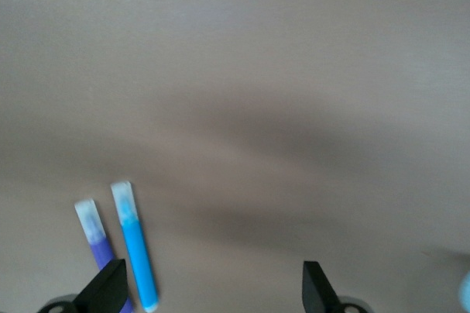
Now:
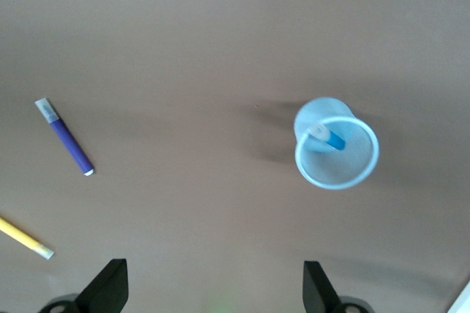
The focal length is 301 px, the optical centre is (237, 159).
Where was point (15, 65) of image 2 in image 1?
[50, 142]
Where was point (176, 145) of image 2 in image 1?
[288, 290]
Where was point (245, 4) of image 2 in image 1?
[469, 121]
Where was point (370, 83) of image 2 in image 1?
out of view
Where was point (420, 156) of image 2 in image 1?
out of view
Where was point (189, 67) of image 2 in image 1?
[351, 191]
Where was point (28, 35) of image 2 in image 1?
[92, 100]
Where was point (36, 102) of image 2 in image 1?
[76, 207]
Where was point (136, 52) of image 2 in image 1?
[277, 157]
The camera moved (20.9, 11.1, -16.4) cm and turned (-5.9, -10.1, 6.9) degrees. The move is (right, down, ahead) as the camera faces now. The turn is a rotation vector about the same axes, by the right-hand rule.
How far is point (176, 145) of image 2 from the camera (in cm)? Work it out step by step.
In image 1: (288, 290)
Lens distortion: small
With the camera's turn undone = (288, 290) rotated by (5.9, 10.1, -6.9) degrees = (356, 250)
Shift in x = 356 - 176 = 180 px
Pixels from centre = 356 - 237 = 119 px
Depth = (focal length × move right - pixels from centre × move ahead) / shift = (301 × 20.9 - 119 × (-16.4)) / 180 = (6290.9 - (-1951.6)) / 180 = 8242.5 / 180 = 45.8 cm
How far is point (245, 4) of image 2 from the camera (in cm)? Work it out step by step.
In image 1: (469, 121)
Lens distortion: small
With the camera's turn undone = (469, 121) rotated by (5.9, 10.1, -6.9) degrees = (566, 42)
Shift in x = 566 - 245 = 321 px
Pixels from centre = 566 - 237 = 329 px
Depth = (focal length × move right - pixels from centre × move ahead) / shift = (301 × 20.9 - 329 × (-16.4)) / 321 = (6290.9 - (-5395.6)) / 321 = 11686.5 / 321 = 36.4 cm
